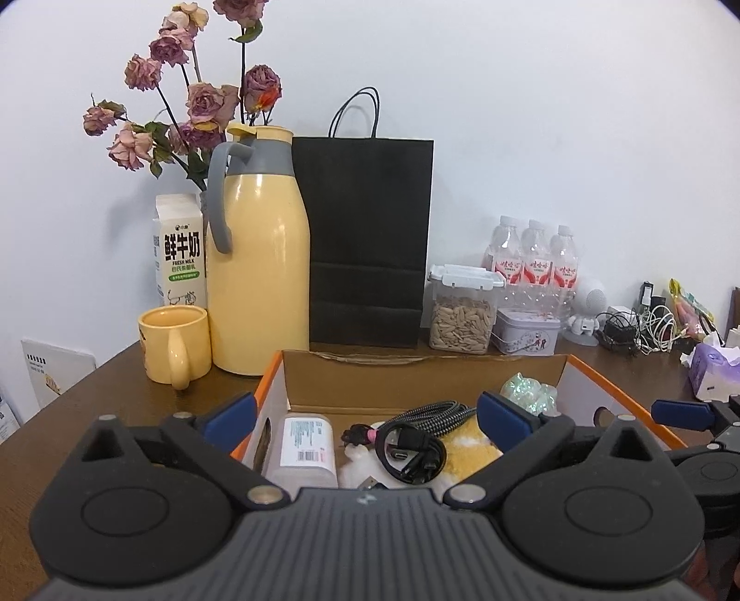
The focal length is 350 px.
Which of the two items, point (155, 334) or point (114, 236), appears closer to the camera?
point (155, 334)

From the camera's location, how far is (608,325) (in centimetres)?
60.4

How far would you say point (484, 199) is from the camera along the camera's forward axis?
599 mm

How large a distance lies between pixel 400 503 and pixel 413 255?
0.479m

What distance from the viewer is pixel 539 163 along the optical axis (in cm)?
57.4

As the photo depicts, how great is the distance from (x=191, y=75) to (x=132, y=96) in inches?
6.75

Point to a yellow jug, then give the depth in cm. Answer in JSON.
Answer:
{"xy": [259, 259], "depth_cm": 38.8}

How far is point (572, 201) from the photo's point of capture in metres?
0.591

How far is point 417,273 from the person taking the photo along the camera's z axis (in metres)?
0.523

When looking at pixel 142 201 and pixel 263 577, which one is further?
pixel 142 201

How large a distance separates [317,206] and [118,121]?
22.39 inches

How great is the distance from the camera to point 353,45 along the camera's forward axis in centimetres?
52.0

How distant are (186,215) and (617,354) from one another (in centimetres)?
80.9

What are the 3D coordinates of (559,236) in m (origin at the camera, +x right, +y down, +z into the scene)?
(0.376, -0.142, 0.592)

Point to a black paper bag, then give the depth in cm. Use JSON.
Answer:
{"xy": [370, 241], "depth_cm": 51.8}

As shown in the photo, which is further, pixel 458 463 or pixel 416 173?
pixel 416 173

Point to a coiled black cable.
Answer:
(412, 444)

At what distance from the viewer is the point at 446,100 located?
1.801 ft

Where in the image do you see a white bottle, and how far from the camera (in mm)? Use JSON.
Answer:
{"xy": [305, 449], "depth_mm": 198}

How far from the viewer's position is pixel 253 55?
1.716 feet

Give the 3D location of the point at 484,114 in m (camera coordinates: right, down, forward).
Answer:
(0.221, -0.368, 0.553)
